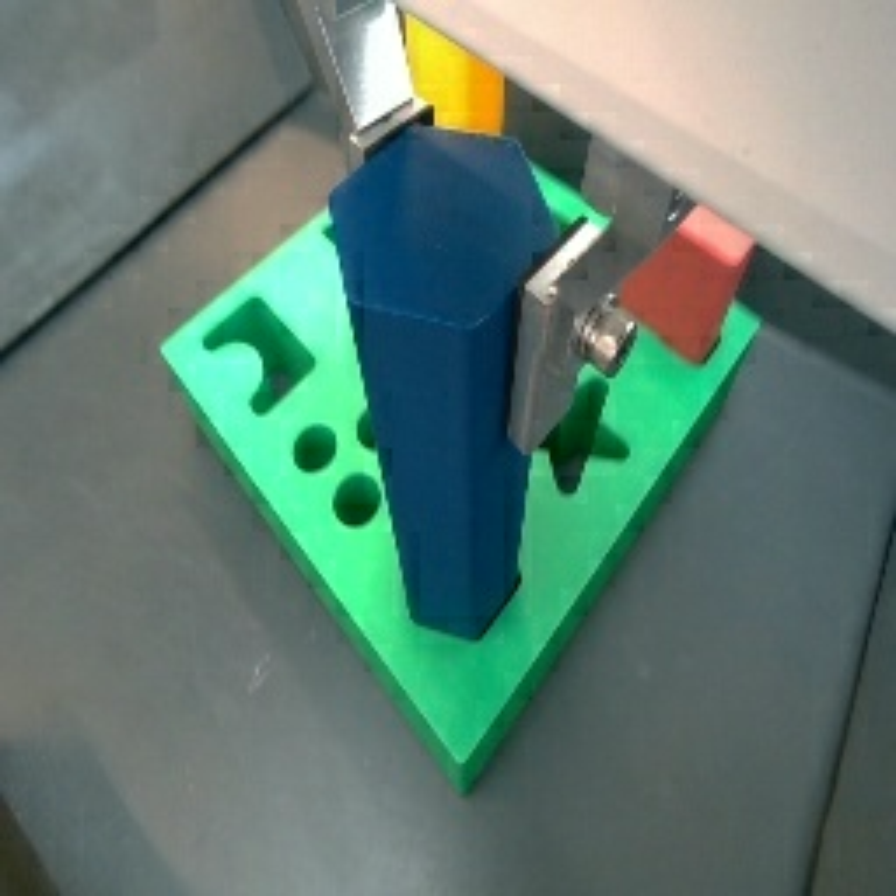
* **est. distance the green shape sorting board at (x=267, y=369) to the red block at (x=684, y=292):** 9 inches
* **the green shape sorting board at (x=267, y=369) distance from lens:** 13 inches
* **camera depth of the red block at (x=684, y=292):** 10 inches
